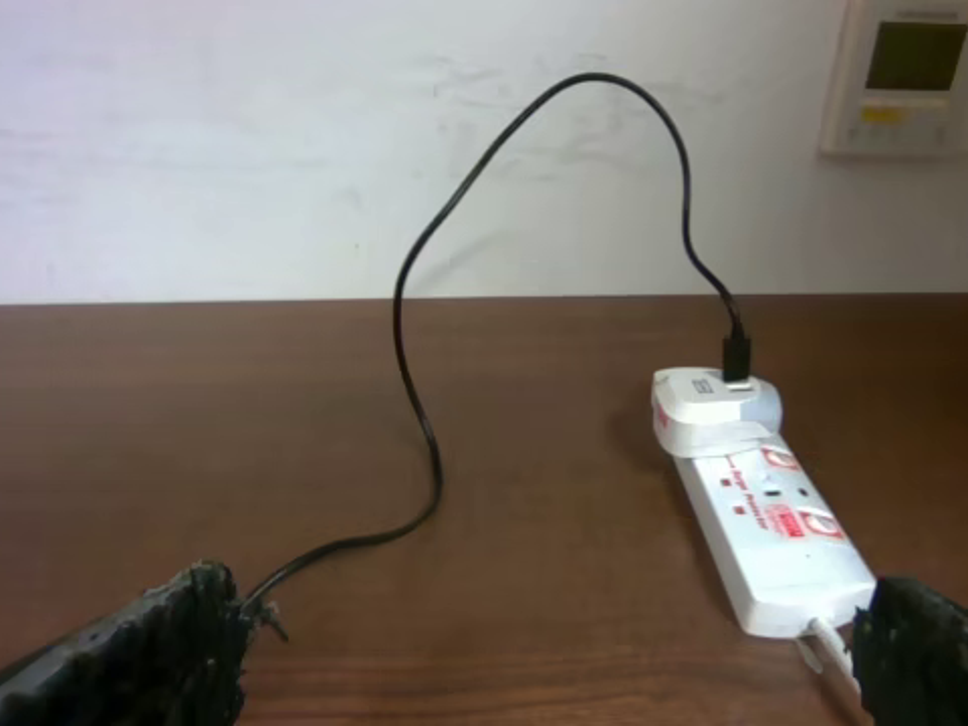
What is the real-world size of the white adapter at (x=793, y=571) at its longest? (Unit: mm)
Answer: approximately 150 mm
